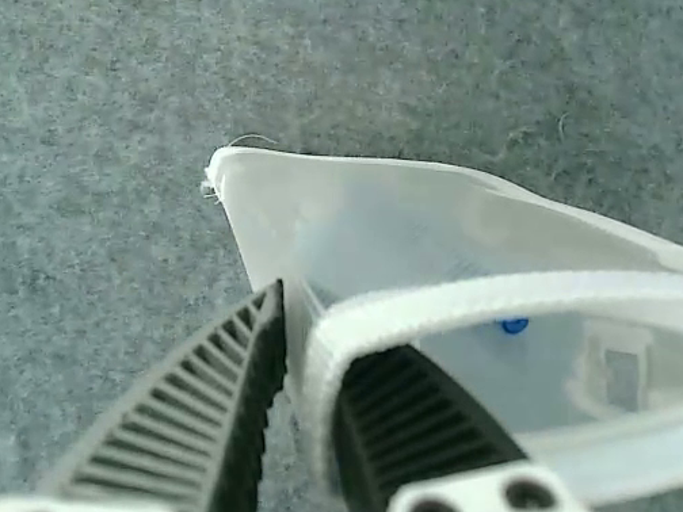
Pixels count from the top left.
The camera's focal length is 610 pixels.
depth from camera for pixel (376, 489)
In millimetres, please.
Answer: 86
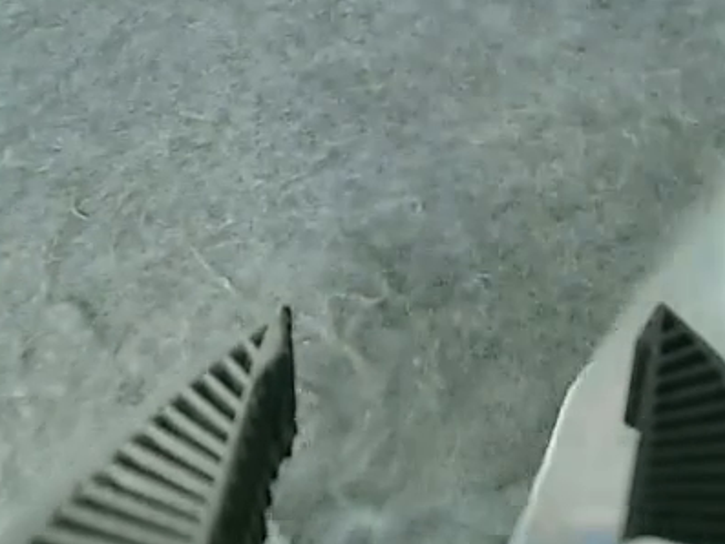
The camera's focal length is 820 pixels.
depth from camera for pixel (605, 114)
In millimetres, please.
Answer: 354
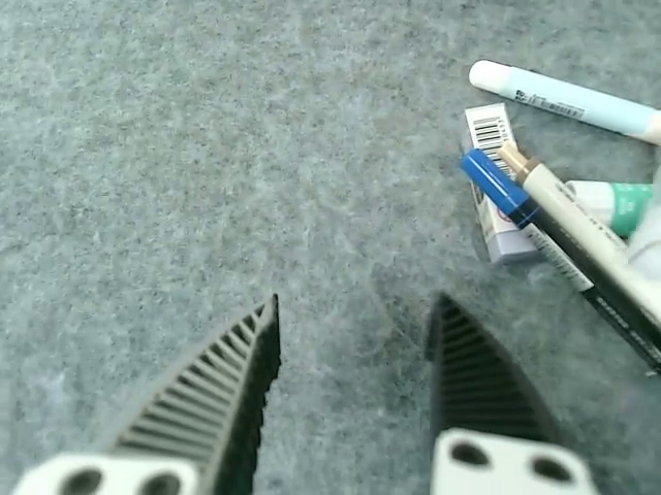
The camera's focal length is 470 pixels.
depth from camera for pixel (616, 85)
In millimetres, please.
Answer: 189
